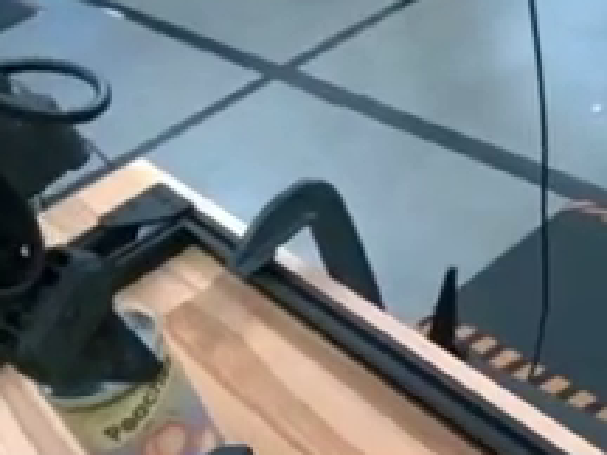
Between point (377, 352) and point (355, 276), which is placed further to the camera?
point (355, 276)

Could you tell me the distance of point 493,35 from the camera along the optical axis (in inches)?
115.32

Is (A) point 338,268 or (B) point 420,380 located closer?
(B) point 420,380

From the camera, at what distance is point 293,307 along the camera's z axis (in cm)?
63.7

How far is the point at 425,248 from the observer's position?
6.984ft

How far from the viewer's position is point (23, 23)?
172.32 inches

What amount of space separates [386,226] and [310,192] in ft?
5.18

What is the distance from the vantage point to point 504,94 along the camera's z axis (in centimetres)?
260.7

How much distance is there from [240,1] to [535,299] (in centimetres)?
238.1

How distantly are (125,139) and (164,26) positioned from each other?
903 millimetres

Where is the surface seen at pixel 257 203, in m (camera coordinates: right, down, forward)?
(-0.114, -0.059, 2.534)

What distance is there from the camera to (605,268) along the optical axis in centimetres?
182.9

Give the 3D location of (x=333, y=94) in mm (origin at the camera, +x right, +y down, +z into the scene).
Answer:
(104, -410, 2933)

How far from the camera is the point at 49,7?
14.748 feet

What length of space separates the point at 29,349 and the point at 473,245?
5.754ft

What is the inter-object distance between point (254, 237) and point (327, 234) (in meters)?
0.06

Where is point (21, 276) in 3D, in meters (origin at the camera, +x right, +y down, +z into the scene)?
(-0.119, 0.023, 0.418)

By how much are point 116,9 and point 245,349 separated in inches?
149.06

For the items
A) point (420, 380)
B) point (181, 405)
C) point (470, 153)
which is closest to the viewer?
point (181, 405)

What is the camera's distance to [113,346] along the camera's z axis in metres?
0.45

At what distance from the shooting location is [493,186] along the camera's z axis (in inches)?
88.48

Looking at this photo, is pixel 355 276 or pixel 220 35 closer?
pixel 355 276

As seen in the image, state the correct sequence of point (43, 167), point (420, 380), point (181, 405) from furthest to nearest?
point (420, 380) > point (181, 405) > point (43, 167)
